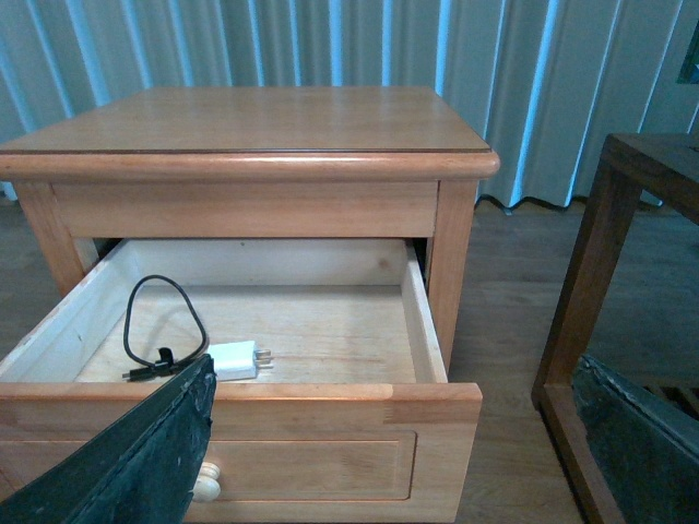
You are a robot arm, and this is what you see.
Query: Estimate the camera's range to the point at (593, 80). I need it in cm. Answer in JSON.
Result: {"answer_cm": 129.6}
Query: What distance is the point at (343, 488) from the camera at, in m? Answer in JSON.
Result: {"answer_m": 0.315}
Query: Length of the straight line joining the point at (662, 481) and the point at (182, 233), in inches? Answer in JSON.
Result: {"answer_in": 17.5}
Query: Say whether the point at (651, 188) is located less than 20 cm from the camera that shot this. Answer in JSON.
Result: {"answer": false}
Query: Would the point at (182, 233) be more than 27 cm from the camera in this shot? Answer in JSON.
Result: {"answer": true}
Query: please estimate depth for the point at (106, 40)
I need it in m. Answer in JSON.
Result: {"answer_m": 1.226}
